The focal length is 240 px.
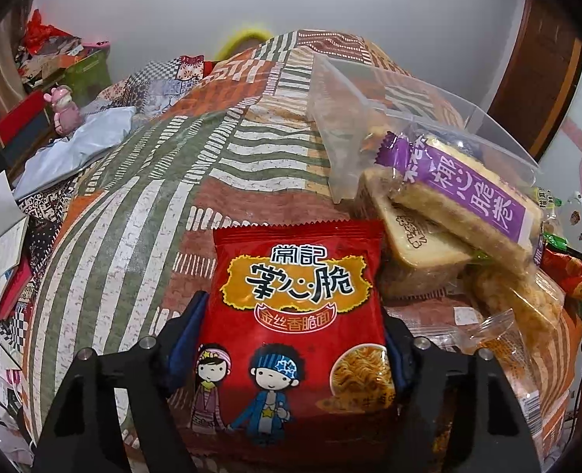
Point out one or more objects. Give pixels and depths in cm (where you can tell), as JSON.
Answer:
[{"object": "clear plastic bin", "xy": [402, 110]}, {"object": "red noodle-snack packet", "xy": [297, 332], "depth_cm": 8.2}]

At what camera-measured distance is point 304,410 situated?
6.1cm

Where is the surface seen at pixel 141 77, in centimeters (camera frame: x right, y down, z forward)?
(-58.5, -62.3, 64.3)

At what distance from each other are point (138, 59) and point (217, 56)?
1.838 ft

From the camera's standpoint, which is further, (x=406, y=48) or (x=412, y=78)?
(x=406, y=48)

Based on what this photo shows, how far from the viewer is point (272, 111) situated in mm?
251

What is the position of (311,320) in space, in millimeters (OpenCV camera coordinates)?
(8, 31, 85)

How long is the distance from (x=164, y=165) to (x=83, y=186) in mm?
118

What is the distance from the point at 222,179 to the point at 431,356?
0.172m

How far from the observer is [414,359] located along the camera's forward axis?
6.7cm

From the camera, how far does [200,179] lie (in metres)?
0.167

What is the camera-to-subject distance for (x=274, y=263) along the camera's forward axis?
0.347ft

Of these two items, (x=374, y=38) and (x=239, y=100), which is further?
(x=374, y=38)

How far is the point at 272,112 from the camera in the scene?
0.251 m

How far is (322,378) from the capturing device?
0.068 meters

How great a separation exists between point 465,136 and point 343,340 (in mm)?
156

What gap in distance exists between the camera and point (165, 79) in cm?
67.1

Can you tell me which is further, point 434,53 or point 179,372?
point 434,53
